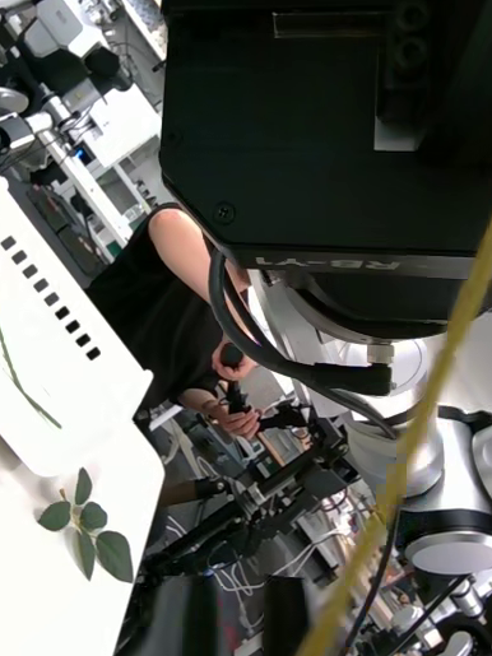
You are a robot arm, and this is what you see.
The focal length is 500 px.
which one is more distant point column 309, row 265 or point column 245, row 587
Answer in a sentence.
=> Between point column 309, row 265 and point column 245, row 587, the object deeper in the scene is point column 245, row 587.
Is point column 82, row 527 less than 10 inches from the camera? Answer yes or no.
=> no
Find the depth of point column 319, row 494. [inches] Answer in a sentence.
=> From the viewpoint of this photo, point column 319, row 494 is 34.7 inches away.
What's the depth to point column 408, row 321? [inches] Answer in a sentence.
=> The distance between the camera and point column 408, row 321 comes out to 6.1 inches.
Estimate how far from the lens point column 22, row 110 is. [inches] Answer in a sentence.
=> The distance between the lens and point column 22, row 110 is 79.1 inches.
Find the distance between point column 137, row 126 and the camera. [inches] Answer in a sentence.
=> In this image, the depth of point column 137, row 126 is roughly 114.7 inches.
